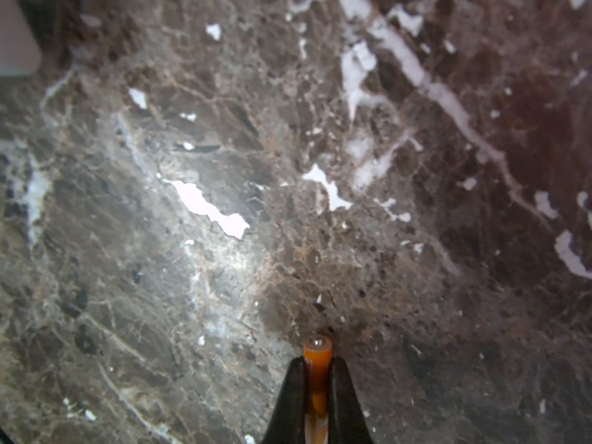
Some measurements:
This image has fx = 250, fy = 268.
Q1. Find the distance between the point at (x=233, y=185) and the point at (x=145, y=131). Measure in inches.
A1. 1.4

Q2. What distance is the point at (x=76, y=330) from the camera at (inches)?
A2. 4.3

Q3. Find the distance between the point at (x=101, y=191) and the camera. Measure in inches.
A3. 3.9

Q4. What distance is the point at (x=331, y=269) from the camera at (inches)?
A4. 3.7

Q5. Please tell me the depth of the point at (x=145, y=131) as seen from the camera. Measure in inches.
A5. 3.7

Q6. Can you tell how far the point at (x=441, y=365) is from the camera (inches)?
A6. 3.8

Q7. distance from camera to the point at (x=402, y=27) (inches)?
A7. 3.1

